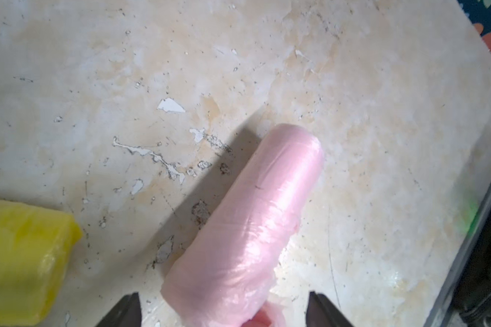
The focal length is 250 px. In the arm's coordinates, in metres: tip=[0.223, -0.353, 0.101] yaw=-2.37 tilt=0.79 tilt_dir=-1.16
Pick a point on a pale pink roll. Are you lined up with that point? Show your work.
Pale pink roll: pixel (219, 282)
Where the gripper would land if lowered straight down: (202, 286)
Offset right in the image ≈ 0.009 m
Offset up in the image ≈ 0.002 m
Image right, in the arm's axes = (cos(yaw), sin(yaw)) = (cos(-2.37), sin(-2.37)) = (-0.717, -0.697)
Image up, in the arm's axes = (-sin(yaw), cos(yaw)) = (0.697, -0.717)
Move = offset right · image right + offset up · image up = 0.009 · (-0.717, -0.697) + 0.002 · (0.697, -0.717) = (-0.005, -0.008) m
Target = tip + move = (0.223, -0.353) + (-0.005, -0.008) = (0.218, -0.361) m
Distance to move = √((-0.005)² + (-0.008)²) = 0.009 m
Lined up (within 0.02 m)? 0.009 < 0.02, so yes
